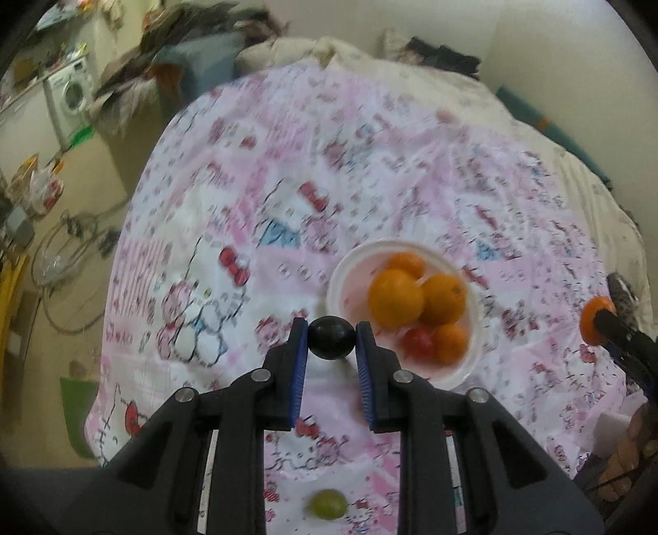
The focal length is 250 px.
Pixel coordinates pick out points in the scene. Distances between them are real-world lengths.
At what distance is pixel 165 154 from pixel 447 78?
1.289 meters

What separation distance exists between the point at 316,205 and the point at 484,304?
10.73 inches

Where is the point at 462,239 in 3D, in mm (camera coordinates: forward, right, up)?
(364, 211, 39)

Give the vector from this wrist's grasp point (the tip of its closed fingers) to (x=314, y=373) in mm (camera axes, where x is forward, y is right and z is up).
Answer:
(92, -15, -68)

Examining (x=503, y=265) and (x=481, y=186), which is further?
(x=481, y=186)

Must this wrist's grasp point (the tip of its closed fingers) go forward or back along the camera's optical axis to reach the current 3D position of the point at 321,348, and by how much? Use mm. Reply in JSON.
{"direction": "back", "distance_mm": 18}

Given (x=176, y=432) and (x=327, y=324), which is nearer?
(x=176, y=432)

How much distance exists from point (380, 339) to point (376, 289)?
0.058m

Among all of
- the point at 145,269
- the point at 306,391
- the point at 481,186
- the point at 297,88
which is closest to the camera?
the point at 306,391

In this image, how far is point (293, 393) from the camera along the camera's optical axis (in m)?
0.073

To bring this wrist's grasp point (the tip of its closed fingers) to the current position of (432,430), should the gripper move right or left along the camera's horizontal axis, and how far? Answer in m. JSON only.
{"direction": "right", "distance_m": 0.028}

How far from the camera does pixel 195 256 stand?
24.5 cm

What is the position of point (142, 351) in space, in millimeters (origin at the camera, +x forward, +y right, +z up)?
(192, -190, -88)

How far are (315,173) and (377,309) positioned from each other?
0.248m

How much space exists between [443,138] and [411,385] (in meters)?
0.591

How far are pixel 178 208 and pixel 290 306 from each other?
204 mm

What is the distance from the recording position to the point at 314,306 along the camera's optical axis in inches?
10.22

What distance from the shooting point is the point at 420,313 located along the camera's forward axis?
24.9cm

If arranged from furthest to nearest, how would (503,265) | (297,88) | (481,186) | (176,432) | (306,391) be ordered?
1. (297,88)
2. (481,186)
3. (503,265)
4. (306,391)
5. (176,432)

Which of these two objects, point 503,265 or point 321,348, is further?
point 503,265

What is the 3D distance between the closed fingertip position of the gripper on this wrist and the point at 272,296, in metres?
0.140

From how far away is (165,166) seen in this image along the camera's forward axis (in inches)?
11.63

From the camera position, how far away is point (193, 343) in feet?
0.638

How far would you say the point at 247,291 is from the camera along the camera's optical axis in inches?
10.03

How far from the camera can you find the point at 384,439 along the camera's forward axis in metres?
0.201

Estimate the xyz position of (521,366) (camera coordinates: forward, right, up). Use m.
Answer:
(0.255, 0.263, -0.141)

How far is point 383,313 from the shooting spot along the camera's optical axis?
246 mm
